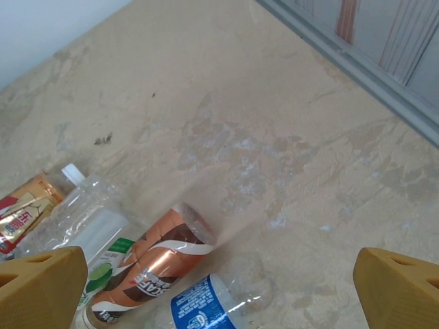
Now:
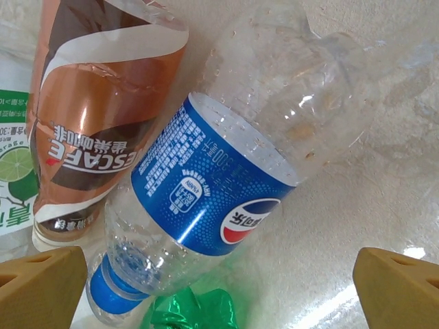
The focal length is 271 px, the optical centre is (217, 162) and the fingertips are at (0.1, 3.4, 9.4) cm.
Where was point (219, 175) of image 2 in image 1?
[214, 319]
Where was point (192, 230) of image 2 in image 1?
out of view
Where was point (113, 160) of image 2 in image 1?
[160, 290]
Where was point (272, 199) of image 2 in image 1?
out of view
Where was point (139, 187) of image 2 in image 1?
[175, 312]
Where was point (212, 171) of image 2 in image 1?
[211, 316]
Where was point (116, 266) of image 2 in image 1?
out of view
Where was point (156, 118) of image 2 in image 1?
[183, 276]
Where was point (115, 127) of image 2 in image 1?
[169, 277]
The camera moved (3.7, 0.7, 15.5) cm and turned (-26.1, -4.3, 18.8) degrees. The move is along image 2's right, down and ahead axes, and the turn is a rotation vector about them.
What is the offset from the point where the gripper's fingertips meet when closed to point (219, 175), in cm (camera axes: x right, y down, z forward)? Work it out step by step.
Same point in image 1: (214, 319)
Lens distortion: small
Without the rotation = (214, 319) rotated by (26.1, 4.3, -18.8) degrees = (259, 174)
Disparity in x = 259 - 219 = 40 px
Pixels from centre = 259 - 217 = 42 px
Depth = (focal length × move right - pixels from centre × move ahead) / disparity = (271 × 3.7 - 42 × 15.5) / 40 = (1002.7 - 651) / 40 = 351.7 / 40 = 8.8 cm
Right of the camera = (x - centre x) × depth / focal length = (219 - 217) × 8.8 / 271 = 0.1 cm
Down from the camera = (y - centre y) × depth / focal length = (175 - 162) × 8.8 / 271 = 0.4 cm
Offset = (right, down, depth) - fingertips = (0.1, 0.4, 8.8) - (0.1, 3.4, 9.4) = (0.0, -3.0, -0.6) cm
Between the fingers? no
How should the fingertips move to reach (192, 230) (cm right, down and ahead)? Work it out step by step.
Same point in image 1: out of view, so can't triangulate
Depth by eye ≈ 9.8 cm
Right of the camera = (x - centre x) × depth / focal length = (192 - 217) × 9.8 / 271 = -0.9 cm
Down from the camera = (y - centre y) × depth / focal length = (230 - 162) × 9.8 / 271 = 2.5 cm
Offset = (right, down, depth) - fingertips = (-0.9, 2.5, 9.8) - (0.1, 3.4, 9.4) = (-1.0, -0.9, 0.4) cm
Between the fingers? maybe
